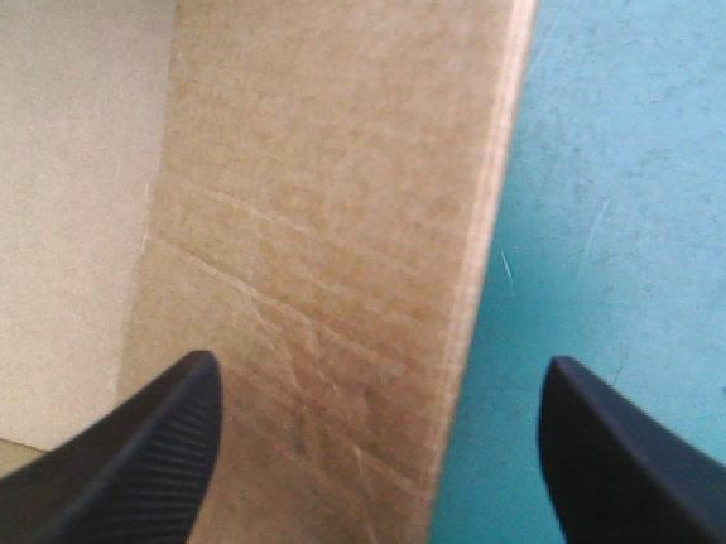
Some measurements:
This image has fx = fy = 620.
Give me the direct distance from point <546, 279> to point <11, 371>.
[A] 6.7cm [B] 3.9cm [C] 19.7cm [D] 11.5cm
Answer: [C] 19.7cm
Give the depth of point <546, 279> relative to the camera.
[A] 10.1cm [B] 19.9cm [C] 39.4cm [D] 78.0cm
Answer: [B] 19.9cm
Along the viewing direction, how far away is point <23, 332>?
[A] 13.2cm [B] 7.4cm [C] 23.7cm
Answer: [C] 23.7cm
